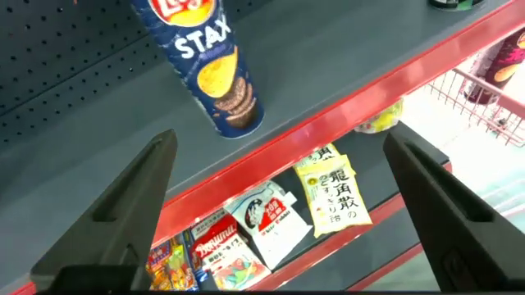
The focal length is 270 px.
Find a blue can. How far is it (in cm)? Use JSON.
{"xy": [186, 24], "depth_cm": 21.2}
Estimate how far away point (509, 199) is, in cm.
103.6
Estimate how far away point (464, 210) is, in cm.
9.1
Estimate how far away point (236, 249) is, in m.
0.642
